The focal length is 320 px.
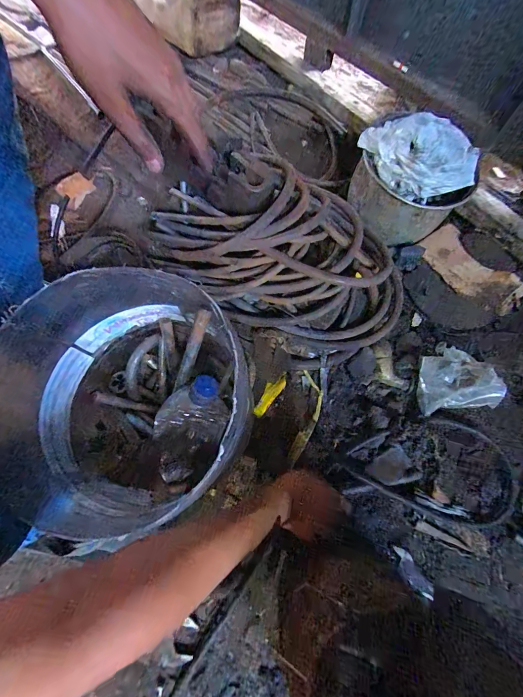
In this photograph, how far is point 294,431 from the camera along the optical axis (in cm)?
54.0

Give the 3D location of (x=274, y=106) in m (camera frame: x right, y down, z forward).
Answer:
(0.036, -0.652, 0.859)

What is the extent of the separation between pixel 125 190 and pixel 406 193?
1.936 ft

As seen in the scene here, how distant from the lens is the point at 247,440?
54.6cm

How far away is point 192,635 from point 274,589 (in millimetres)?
126

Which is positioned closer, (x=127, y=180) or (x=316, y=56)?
(x=127, y=180)

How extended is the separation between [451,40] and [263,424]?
79.6 cm

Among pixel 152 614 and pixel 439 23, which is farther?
pixel 439 23

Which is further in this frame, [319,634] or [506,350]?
[506,350]

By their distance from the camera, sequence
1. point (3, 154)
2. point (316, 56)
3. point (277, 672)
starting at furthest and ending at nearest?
point (316, 56)
point (277, 672)
point (3, 154)

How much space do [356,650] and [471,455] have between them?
13.67 inches

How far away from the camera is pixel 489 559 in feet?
1.636

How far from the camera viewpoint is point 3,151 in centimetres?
34.2

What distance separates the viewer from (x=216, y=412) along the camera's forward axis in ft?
1.415

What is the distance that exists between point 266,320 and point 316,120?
61.8 cm

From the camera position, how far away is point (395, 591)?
0.467 meters

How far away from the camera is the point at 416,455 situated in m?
0.537

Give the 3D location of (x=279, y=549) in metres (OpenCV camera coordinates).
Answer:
(0.028, 0.311, 0.493)

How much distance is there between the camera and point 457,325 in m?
0.643

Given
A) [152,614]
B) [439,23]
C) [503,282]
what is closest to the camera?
[152,614]

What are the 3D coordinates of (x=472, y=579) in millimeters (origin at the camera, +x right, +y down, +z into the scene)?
(323, 353, 486)

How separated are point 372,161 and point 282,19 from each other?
66.7 centimetres

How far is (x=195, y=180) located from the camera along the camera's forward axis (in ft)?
1.916
